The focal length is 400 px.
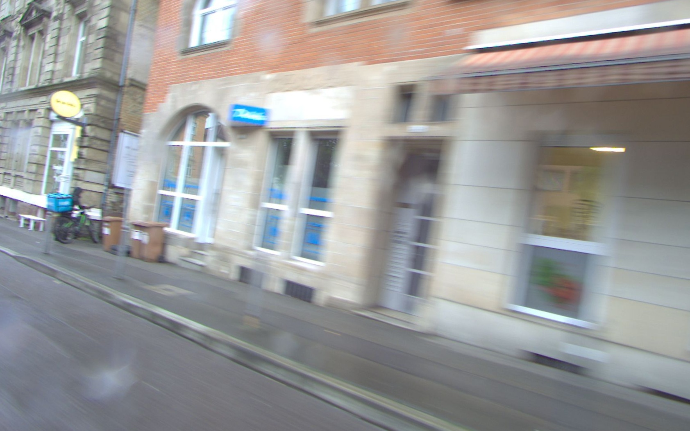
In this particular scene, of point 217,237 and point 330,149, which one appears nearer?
point 217,237

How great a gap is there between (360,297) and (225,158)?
5450mm

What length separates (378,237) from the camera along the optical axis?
6.69 m

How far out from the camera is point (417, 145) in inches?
256

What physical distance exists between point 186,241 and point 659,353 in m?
8.87

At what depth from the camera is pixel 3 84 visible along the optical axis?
65.9 feet

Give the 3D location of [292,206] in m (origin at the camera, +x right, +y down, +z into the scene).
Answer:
(-0.98, -0.15, 7.61)

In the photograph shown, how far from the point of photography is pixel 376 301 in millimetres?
7063

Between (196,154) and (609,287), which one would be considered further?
(196,154)

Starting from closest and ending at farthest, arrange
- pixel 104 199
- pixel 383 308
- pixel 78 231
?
1. pixel 383 308
2. pixel 78 231
3. pixel 104 199

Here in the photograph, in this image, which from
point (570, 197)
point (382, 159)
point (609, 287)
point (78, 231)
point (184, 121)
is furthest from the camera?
point (78, 231)

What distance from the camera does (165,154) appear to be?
11.0 metres

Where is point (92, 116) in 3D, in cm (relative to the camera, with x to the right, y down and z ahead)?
(-801, -300, 1308)

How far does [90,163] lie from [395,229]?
10961 mm

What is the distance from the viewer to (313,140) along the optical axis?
25.7 ft

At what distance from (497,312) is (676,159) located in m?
2.53

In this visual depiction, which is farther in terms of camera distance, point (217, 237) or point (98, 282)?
point (217, 237)

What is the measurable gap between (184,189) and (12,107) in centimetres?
1364

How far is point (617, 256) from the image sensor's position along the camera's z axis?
14.8 feet

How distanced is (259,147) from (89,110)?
8.25 metres

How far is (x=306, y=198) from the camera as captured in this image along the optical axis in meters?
7.79

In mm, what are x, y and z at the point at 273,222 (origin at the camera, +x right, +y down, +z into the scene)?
(-1444, 138, 8241)

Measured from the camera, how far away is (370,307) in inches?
274
